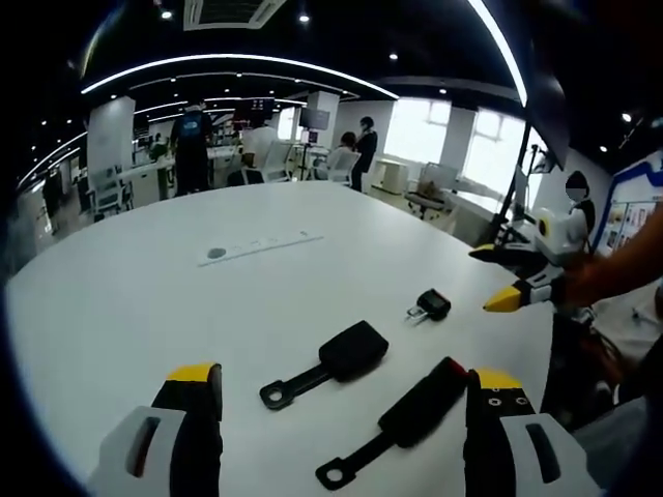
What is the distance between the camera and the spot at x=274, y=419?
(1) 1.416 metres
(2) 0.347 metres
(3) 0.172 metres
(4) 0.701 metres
3
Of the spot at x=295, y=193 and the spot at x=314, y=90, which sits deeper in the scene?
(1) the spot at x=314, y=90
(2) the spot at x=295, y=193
1
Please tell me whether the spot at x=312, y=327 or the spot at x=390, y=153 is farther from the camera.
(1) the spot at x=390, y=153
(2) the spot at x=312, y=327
1
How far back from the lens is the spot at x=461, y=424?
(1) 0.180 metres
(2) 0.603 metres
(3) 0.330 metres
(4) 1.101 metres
1
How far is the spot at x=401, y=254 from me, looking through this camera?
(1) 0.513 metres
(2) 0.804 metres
1
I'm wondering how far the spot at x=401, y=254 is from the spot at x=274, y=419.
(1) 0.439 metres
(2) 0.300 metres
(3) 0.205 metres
1
